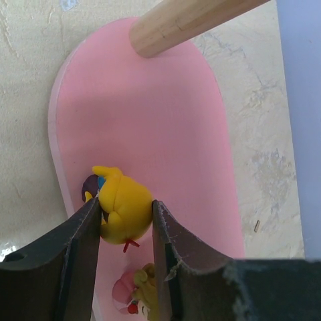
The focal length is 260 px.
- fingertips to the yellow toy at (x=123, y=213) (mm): 13
